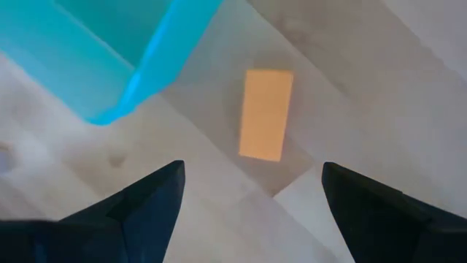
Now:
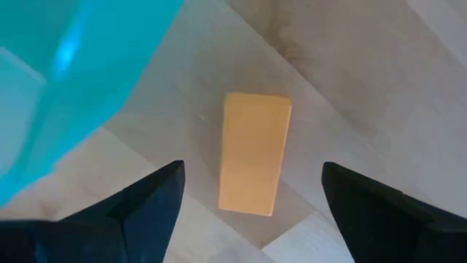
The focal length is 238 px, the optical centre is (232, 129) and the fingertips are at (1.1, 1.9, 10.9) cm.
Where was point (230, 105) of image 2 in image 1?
[249, 79]
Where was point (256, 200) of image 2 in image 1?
[267, 147]
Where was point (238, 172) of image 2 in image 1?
[254, 125]
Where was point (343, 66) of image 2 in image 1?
[334, 47]
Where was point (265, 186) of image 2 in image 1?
[274, 137]
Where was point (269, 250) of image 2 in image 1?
[279, 198]
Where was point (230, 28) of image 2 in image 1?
[251, 21]
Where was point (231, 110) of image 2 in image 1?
[250, 83]
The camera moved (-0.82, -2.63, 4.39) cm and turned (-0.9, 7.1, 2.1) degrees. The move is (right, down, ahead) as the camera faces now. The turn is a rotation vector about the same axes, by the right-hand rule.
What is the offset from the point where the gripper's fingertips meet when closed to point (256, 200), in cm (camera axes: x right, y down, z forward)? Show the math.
Match in image 1: (267, 147)
Lens distortion: small
Corrected for the turn = (267, 147) rotated by (0.9, -7.1, -2.1) degrees = (238, 142)
Disparity in y = 142 - 200 = -58 px
Pixels from centre = 142 - 129 = 13 px
Depth = (focal length * move down - pixels from centre * move ahead) / disparity = (238 * (-2.63) - 13 * 4.39) / (-58) = (-625.94 - 57.07) / (-58) = -683.01 / (-58) = 11.8 cm
Right of the camera = (x - centre x) * depth / focal length = (256 - 232) * 11.8 / 238 = 1.2 cm
Down from the camera = (y - centre y) * depth / focal length = (200 - 129) * 11.8 / 238 = 3.5 cm
Offset = (right, down, depth) - fingertips = (1.2, 3.5, 11.8) - (1.1, 1.9, 10.9) = (0.1, 1.6, 0.9) cm
Would the fingertips close on that exact spot? no
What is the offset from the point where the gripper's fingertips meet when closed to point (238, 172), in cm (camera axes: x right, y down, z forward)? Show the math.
Match in image 1: (254, 125)
Lens distortion: small
Corrected for the turn = (254, 125) rotated by (0.9, -7.1, -2.1) degrees = (224, 121)
Disparity in y = 121 - 172 = -51 px
Pixels from centre = 121 - 129 = -8 px
Depth = (focal length * move down - pixels from centre * move ahead) / disparity = (238 * (-2.63) - (-8) * 4.39) / (-51) = (-625.94 - (-35.12)) / (-51) = -590.82 / (-51) = 11.6 cm
Right of the camera = (x - centre x) * depth / focal length = (238 - 232) * 11.6 / 238 = 0.3 cm
Down from the camera = (y - centre y) * depth / focal length = (172 - 129) * 11.6 / 238 = 2.1 cm
Offset = (right, down, depth) - fingertips = (0.3, 2.1, 11.6) - (1.1, 1.9, 10.9) = (-0.8, 0.2, 0.7) cm
Would the fingertips close on that exact spot? maybe
